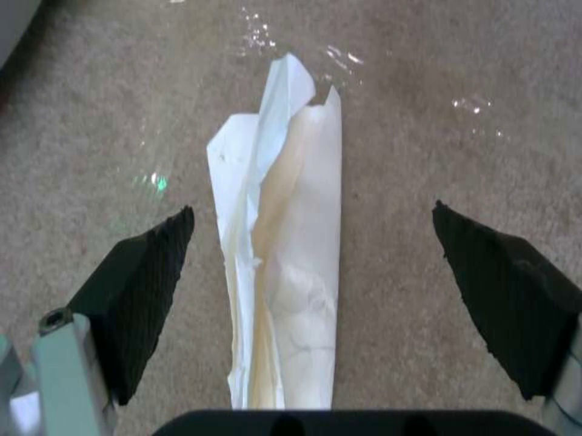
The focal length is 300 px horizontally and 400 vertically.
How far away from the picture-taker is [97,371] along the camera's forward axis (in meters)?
0.070

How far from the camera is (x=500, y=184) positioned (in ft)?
0.738

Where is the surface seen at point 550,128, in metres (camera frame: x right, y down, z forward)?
(0.209, -0.055, 0.236)

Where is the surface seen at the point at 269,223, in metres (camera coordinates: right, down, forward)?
(-0.014, 0.002, 0.191)

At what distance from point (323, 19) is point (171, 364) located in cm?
24.5

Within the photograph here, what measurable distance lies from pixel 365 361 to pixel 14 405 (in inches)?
6.91

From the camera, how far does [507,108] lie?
9.50 inches

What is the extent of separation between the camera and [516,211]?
219 millimetres

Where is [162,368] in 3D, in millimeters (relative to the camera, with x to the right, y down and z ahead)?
(-85, 74, 196)

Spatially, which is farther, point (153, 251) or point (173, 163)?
point (173, 163)

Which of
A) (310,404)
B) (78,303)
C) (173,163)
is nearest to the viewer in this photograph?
(78,303)

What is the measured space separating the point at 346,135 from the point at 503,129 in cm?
12.7

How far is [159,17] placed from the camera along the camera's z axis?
0.270 m

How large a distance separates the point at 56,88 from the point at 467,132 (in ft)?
1.142

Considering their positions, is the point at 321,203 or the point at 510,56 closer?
the point at 321,203

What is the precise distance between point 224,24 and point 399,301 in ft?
0.756

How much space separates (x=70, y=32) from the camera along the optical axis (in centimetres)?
26.9

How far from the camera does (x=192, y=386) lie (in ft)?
0.633

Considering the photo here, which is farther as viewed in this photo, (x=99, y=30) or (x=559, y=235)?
(x=99, y=30)

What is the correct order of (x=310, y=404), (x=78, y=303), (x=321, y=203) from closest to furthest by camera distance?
(x=78, y=303)
(x=310, y=404)
(x=321, y=203)

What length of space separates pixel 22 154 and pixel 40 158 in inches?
0.65

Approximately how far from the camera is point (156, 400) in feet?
0.627

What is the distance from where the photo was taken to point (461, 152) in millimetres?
232
